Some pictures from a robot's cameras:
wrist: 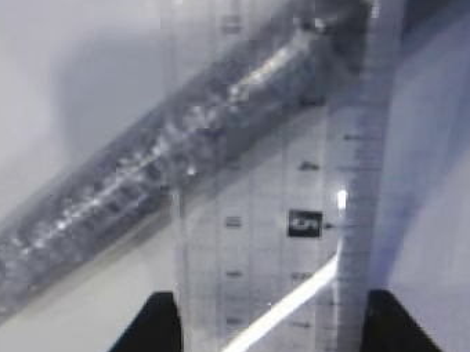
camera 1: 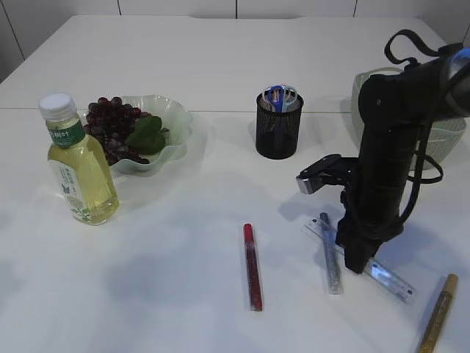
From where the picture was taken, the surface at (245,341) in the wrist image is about 0.12 metres away.
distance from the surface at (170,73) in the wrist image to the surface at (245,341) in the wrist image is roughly 0.05 metres
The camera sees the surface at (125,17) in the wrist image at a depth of 0.11 metres.
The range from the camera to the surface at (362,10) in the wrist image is 0.09 metres.
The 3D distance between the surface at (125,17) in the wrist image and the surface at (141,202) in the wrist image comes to 0.03 metres.
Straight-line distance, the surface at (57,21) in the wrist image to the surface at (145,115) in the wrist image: 0.02 metres.
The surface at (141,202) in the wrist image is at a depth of 0.11 metres.
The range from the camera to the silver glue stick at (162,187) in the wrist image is 0.11 metres.
